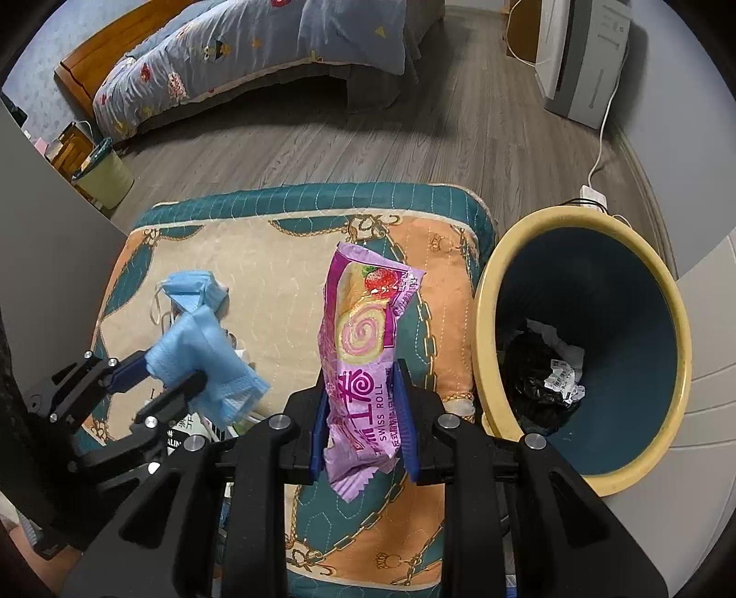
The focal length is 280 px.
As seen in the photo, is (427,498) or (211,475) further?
(427,498)

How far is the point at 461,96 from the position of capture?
2.417ft

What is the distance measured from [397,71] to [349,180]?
0.344 m

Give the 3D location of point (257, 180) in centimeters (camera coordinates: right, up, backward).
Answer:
(-29.4, 33.2, -69.0)

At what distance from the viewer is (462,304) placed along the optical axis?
8.68 inches

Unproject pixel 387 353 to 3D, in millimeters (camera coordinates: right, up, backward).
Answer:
(9, -21, -112)

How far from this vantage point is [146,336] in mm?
274

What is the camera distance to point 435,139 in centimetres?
65.2

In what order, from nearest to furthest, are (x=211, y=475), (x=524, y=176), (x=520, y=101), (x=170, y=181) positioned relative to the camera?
1. (x=211, y=475)
2. (x=524, y=176)
3. (x=520, y=101)
4. (x=170, y=181)

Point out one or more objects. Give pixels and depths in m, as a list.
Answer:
- purple Swiss roll wrapper (359,330): 0.115 m
- power strip (592,193): 0.486 m
- yellow-rimmed waste bin (487,322): 0.186 m
- quilted cushion (256,257): 0.280 m
- grey wood-plank floor (321,146): 0.702 m

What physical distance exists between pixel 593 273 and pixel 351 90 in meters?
0.828

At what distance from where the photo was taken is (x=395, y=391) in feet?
0.343

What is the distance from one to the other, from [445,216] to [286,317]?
174 millimetres

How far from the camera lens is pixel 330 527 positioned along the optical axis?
164mm

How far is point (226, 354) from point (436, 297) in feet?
0.534

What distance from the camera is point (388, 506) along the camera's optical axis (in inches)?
6.59

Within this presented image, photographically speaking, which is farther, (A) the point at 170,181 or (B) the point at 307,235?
(A) the point at 170,181

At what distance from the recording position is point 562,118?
65.6 centimetres
